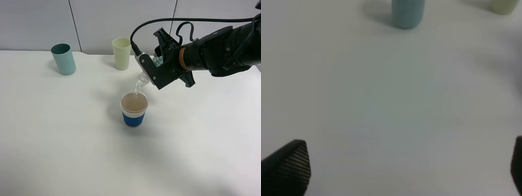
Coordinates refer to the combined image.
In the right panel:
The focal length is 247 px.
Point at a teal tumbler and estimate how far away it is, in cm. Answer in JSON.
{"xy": [407, 11], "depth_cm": 44.1}
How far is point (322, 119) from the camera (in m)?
0.357
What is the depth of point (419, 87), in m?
0.392
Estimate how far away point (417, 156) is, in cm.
31.9
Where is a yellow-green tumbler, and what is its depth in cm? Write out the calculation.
Position in the image: (505, 6)
Opposite edges: (488, 7), (514, 7)
Size in pixels = 514 - 488 = 26 px
Real size ~ 5.1 cm
Depth = focal length * real size / size in pixels = 247 * 5.1 / 26 = 48.4 cm
